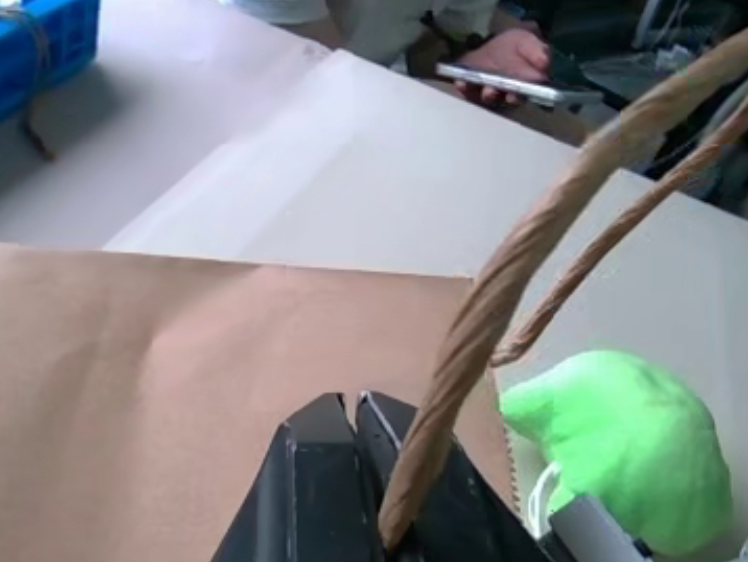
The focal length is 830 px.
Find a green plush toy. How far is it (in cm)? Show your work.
Pixel: (627, 435)
Opposite edges: (578, 357), (673, 554)
Apparent size = √((673 − 578)² + (554 − 357)²) = 219 px
Actual size ≈ 9.1 cm
Depth = focal length × actual size / apparent size = 830 × 9.1 / 219 = 34.5 cm
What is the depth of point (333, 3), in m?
0.806
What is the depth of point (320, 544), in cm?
6.5
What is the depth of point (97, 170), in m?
0.451
